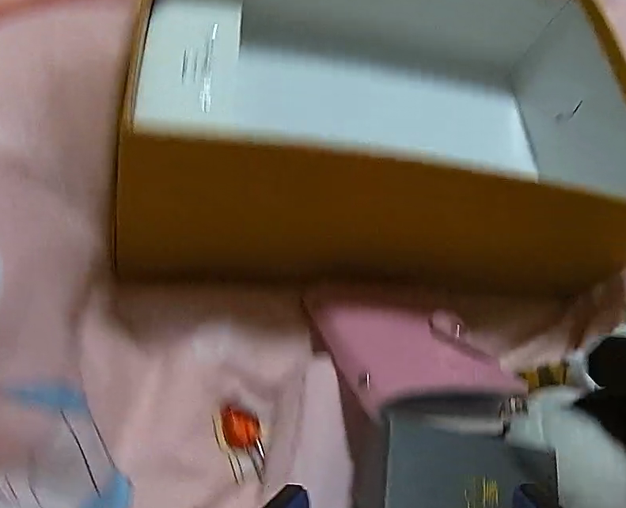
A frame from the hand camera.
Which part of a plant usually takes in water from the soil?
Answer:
The roots usually take in water from the soil.
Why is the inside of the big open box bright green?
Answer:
The inside of the big open box isn't green; it is white or pale grey.
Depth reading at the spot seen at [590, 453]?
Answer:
0.211 m
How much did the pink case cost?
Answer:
I can't tell from the photo what the pink case cost.
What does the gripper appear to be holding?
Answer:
Nothing that can be seen
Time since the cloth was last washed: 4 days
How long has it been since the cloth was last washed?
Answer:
It has been 4 days since the cloth was last washed.
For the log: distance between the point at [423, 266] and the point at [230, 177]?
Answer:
0.120 m
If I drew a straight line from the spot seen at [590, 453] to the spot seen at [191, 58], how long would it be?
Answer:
0.294 m
